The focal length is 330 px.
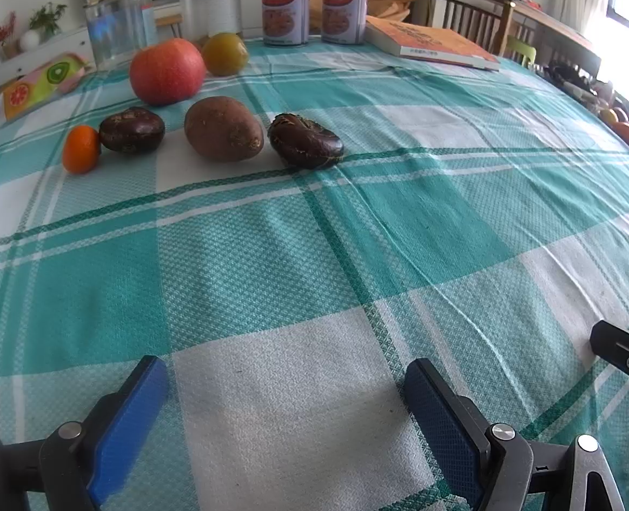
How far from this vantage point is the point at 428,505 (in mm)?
83

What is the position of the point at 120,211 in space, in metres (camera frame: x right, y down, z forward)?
(-0.107, -0.026, 0.162)

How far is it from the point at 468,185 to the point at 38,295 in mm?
256

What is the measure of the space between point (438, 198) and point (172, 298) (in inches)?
6.01

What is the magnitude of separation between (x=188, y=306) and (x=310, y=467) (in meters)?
0.078

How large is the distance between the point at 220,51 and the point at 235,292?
0.264m

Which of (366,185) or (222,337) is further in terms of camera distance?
(366,185)

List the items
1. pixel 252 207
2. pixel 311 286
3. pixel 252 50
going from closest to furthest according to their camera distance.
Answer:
1. pixel 311 286
2. pixel 252 207
3. pixel 252 50

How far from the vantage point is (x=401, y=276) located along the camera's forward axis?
0.474ft

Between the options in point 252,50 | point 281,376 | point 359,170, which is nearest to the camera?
point 281,376

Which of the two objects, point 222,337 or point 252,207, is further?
point 252,207

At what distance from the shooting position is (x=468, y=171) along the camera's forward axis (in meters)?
0.209

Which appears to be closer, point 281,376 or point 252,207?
point 281,376

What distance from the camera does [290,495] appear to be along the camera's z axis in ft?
0.278

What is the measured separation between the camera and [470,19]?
1.535 m

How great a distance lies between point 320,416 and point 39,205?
0.211m

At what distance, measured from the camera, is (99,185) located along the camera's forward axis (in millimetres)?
177

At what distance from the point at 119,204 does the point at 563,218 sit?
293 mm

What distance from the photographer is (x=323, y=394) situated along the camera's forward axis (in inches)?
4.29

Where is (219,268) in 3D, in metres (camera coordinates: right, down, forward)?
(-0.041, 0.005, 0.140)

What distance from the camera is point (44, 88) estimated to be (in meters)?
0.269

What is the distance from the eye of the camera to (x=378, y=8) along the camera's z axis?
1.458m

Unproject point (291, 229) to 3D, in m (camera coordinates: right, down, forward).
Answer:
(-0.011, -0.012, 0.158)
